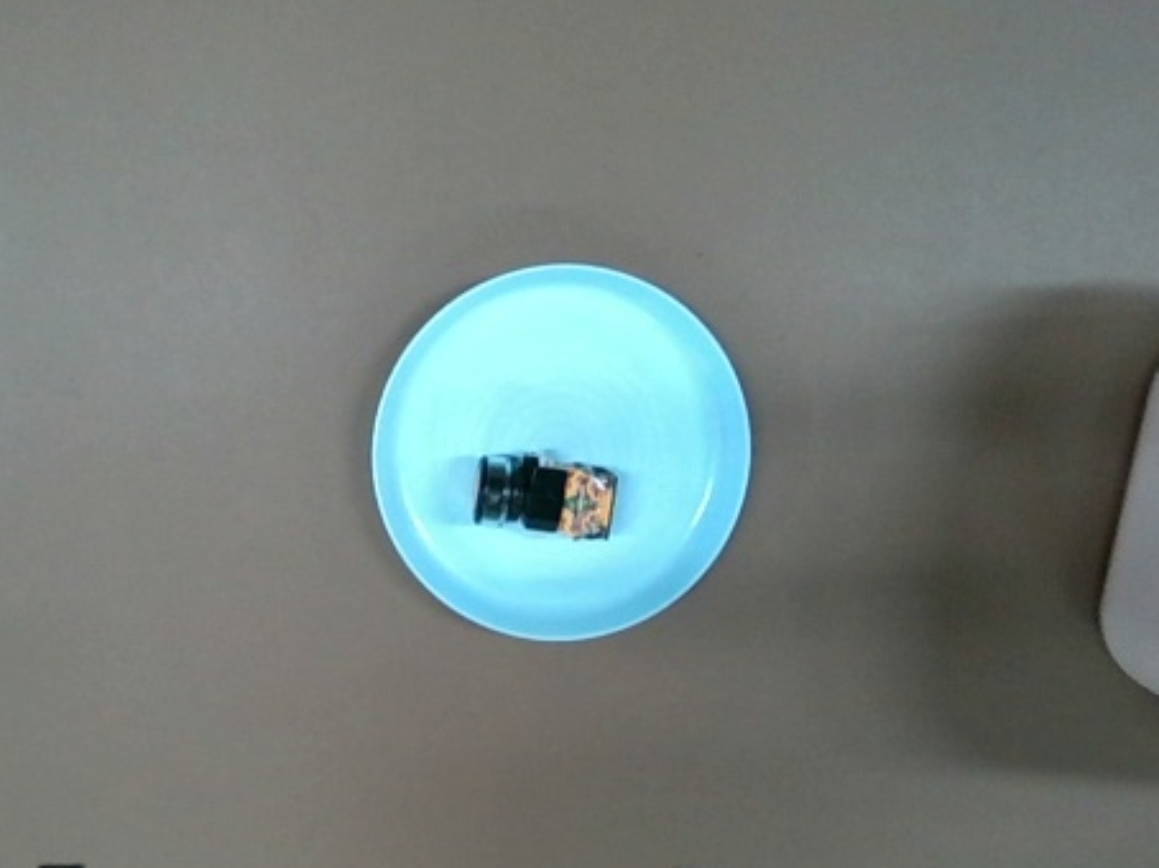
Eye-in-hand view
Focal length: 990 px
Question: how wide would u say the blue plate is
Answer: 185 millimeters

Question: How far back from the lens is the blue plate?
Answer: 490 millimeters

